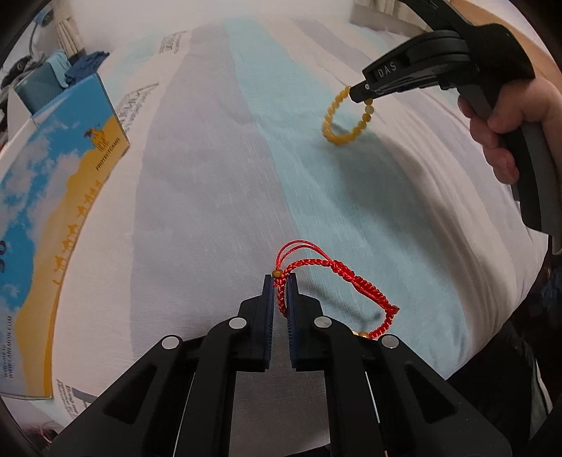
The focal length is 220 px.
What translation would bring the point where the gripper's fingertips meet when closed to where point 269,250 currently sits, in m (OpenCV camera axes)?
(-0.007, -0.020, 0.036)

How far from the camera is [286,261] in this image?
0.16 m

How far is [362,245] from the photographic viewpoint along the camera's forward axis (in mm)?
174

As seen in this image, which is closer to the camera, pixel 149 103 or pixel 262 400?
pixel 262 400

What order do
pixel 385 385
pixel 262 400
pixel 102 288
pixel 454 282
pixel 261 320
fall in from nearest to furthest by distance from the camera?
pixel 385 385, pixel 261 320, pixel 262 400, pixel 102 288, pixel 454 282

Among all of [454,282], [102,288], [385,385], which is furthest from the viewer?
[454,282]

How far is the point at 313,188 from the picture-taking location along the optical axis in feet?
0.65

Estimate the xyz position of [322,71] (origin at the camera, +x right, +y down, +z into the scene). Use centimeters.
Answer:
(9.4, -35.0, 37.2)

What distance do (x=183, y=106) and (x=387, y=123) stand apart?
0.31 metres

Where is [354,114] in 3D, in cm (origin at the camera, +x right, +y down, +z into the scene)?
(11.1, -17.1, 26.9)

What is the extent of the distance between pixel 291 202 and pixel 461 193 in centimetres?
23.7

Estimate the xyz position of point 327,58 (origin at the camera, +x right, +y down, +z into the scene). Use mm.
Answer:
(131, -463, 435)

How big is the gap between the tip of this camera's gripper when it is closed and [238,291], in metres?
0.04

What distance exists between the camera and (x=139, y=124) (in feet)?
0.83

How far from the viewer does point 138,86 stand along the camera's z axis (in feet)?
1.17

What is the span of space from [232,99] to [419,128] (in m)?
0.30

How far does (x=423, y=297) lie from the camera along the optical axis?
0.499ft

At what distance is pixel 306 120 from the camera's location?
252 millimetres

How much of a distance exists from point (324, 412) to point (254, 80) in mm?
460

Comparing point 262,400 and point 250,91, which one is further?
point 250,91

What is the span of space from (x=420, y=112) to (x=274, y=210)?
371mm

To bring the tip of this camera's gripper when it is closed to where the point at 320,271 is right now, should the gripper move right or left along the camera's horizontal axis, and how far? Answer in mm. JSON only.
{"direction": "right", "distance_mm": 32}

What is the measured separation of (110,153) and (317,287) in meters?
0.27

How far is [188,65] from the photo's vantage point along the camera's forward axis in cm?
39.5

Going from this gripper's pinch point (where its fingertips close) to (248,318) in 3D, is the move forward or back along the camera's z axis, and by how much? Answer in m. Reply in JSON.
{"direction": "back", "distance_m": 0.050}

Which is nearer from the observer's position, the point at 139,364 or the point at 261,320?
the point at 139,364

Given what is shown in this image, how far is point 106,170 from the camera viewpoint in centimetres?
19.1
